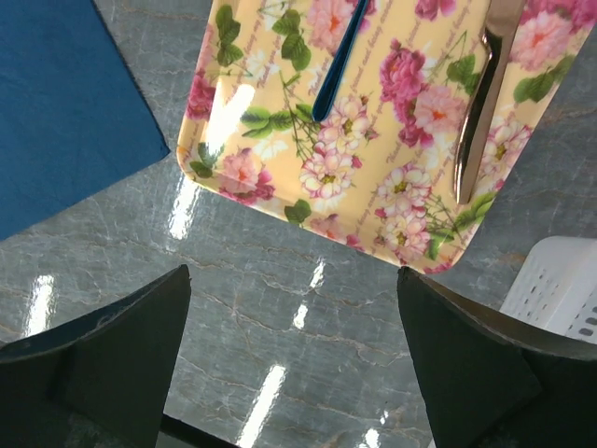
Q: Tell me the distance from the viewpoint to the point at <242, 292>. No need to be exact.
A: Approximately 30 cm
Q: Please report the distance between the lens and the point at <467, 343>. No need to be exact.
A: Approximately 9 cm
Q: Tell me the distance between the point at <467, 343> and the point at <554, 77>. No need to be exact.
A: Approximately 20 cm
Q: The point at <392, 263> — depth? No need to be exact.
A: Approximately 26 cm
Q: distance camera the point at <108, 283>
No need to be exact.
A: Approximately 32 cm
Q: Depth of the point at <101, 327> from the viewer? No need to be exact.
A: Approximately 9 cm
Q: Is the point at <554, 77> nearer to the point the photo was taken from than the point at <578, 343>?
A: No
